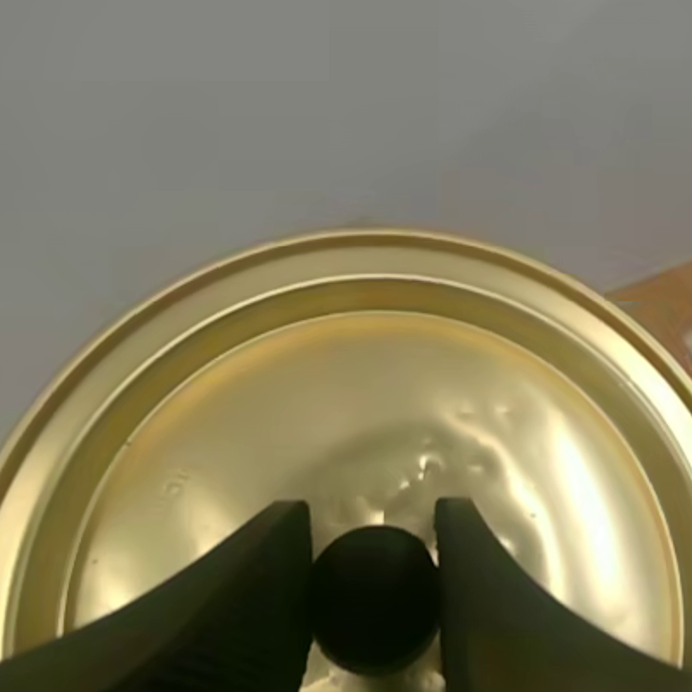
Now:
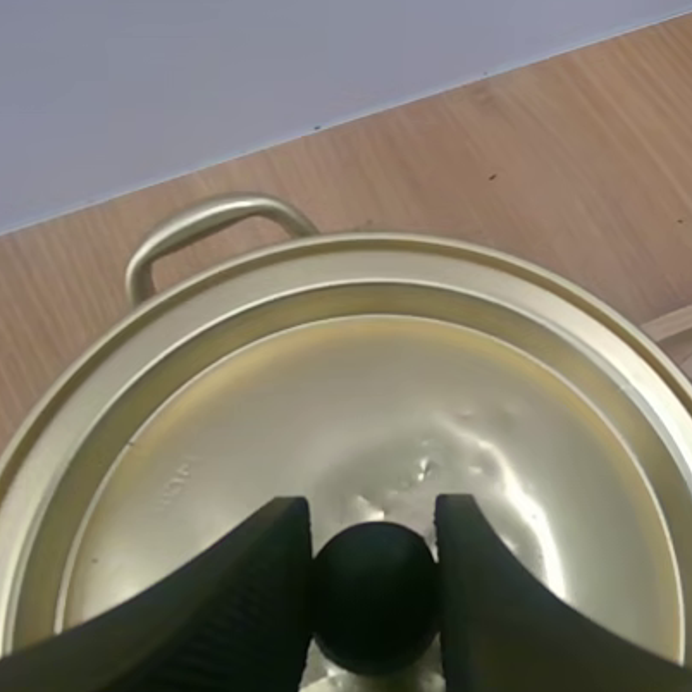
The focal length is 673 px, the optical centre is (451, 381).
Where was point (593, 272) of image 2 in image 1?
hidden
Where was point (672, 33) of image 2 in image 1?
[645, 288]
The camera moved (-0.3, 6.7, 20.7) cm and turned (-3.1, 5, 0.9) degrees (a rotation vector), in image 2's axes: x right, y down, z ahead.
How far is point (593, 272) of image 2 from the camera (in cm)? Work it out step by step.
Same point in image 1: hidden, so can't triangulate
Depth ≈ 27.1 cm
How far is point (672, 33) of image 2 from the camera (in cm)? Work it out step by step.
Same point in image 1: (645, 288)
Lens distortion: small
Corrected for the turn = (645, 288) rotated by (3.1, -5, -0.9) degrees = (582, 250)
Parallax in y = 250 − 33 = 217 px
Pixels from centre = 250 − 381 = -131 px
Depth = (focal length × move down − pixels from centre × move ahead) / parallax = (673 × 6.7 − (-131) × 20.7) / 217 = (4509.1 − (-2711.7)) / 217 = 7220.8 / 217 = 33.3 cm
